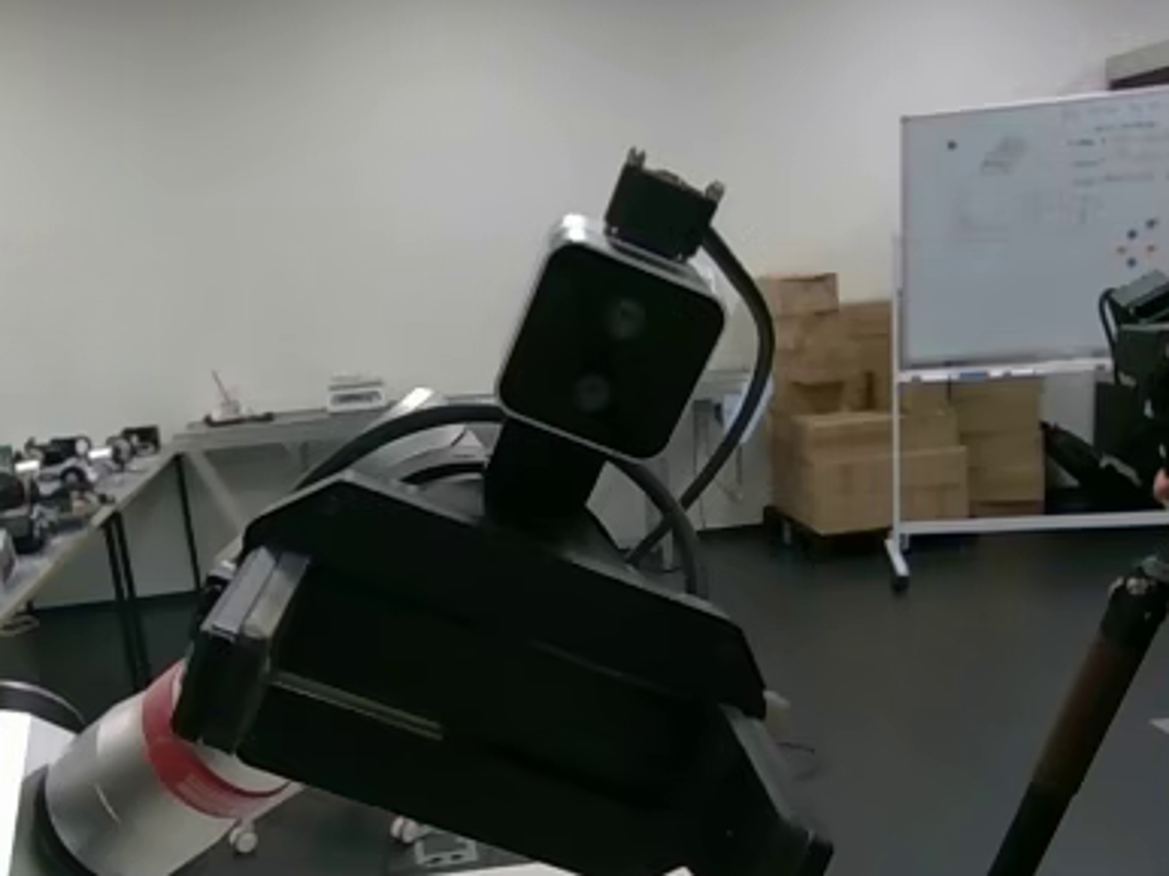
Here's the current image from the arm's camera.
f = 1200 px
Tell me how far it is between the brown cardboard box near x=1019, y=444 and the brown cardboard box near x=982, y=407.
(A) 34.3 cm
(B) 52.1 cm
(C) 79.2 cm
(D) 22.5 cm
D
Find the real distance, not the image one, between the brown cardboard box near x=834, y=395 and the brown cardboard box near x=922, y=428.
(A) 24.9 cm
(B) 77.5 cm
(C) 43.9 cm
C
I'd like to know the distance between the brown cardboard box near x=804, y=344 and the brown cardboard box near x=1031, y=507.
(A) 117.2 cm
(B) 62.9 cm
A
